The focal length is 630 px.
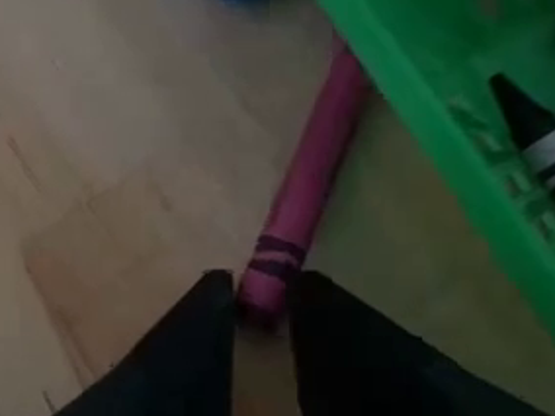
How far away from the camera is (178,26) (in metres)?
0.118

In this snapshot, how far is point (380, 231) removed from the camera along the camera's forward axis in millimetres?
112

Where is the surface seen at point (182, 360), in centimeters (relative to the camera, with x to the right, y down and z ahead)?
(-1.1, 1.7, 7.1)

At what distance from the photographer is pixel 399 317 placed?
0.108m

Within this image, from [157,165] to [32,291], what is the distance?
31 mm

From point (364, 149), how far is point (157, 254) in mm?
41

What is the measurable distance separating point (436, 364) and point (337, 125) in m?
0.049

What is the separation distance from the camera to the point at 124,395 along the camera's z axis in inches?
2.47

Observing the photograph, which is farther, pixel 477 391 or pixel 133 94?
pixel 133 94

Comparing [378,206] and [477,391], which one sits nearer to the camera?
[477,391]

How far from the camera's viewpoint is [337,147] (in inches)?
4.36

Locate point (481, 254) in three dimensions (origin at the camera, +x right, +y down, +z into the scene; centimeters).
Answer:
(3.4, 0.8, 11.2)

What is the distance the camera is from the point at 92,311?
0.104 metres

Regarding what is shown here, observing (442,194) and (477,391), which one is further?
(442,194)

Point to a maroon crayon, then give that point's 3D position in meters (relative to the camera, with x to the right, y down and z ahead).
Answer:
(303,188), at (0.004, -0.003, 0.107)

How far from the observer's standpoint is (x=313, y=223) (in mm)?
108

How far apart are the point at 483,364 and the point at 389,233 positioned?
26 mm

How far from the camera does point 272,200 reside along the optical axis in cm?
11.2
